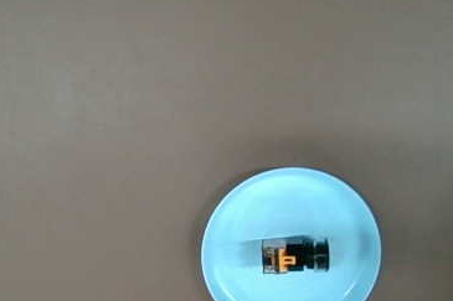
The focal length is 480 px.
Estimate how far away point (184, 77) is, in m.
0.50
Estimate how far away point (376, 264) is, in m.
0.50
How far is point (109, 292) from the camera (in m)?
0.54
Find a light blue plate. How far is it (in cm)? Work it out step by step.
Location: (287, 201)
Endpoints: (201, 253), (380, 253)
Apparent size = 380 − 201 = 179 px
True size ≈ 18.7 cm
Distance from the camera = focal length × true size / apparent size = 480 × 18.7 / 179 = 50.1 cm
